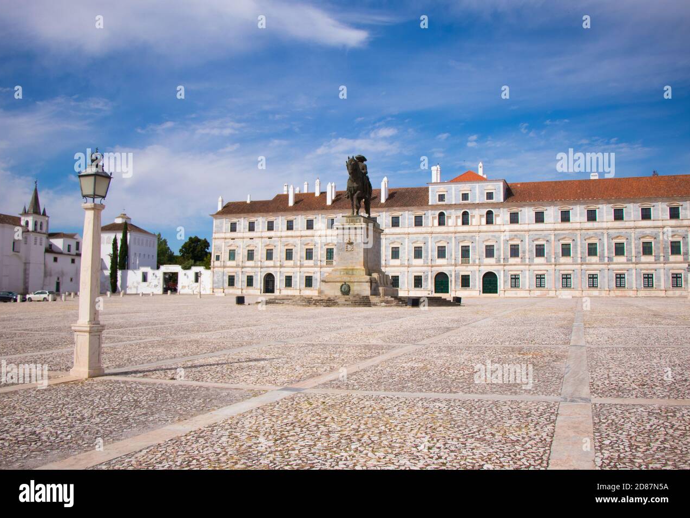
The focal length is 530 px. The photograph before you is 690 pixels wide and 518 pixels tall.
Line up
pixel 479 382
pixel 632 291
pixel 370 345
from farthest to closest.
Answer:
pixel 632 291 > pixel 370 345 > pixel 479 382

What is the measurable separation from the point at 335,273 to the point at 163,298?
1061 inches

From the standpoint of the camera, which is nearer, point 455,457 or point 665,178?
point 455,457

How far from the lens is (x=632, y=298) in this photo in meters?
42.2

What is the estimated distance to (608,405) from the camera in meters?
4.87

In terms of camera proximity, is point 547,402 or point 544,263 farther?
point 544,263

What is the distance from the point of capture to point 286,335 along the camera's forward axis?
11825 millimetres

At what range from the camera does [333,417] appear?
453 centimetres

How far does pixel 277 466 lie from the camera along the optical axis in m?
3.28

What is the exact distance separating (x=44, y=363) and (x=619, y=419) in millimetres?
7374

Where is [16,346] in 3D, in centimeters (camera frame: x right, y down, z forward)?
(-604, 161, 970)

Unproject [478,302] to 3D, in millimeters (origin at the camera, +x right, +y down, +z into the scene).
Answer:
(9151, 2982, 36212)

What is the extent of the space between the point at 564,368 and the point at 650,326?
8.37 metres

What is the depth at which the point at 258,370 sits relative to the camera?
23.1ft

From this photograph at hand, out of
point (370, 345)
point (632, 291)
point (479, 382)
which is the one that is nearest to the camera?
point (479, 382)

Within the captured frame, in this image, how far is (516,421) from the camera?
4.38 meters

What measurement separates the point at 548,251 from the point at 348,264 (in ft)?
105

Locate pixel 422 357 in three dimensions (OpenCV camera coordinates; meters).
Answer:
(1.20, 1.52, 8.16)

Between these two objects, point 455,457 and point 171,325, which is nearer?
point 455,457

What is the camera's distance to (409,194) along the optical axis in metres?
59.7

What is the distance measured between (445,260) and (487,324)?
41260mm

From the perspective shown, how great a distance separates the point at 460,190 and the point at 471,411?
52772 mm

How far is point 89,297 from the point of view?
673 centimetres
